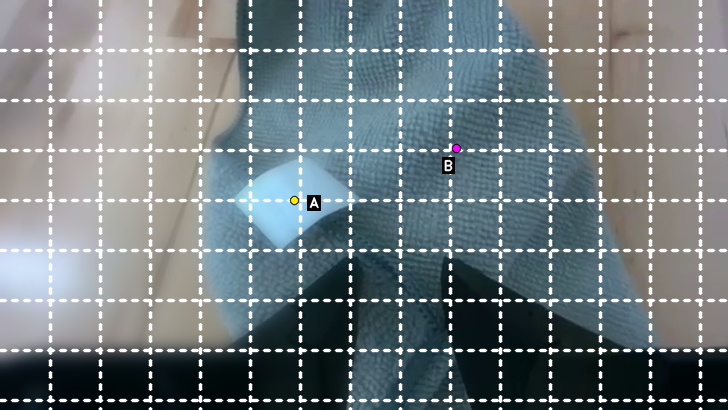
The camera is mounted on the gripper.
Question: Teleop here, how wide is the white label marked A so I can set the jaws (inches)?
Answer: roughly 1.2 inches

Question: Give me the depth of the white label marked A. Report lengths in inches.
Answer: The white label marked A sits about 4.6 inches away.

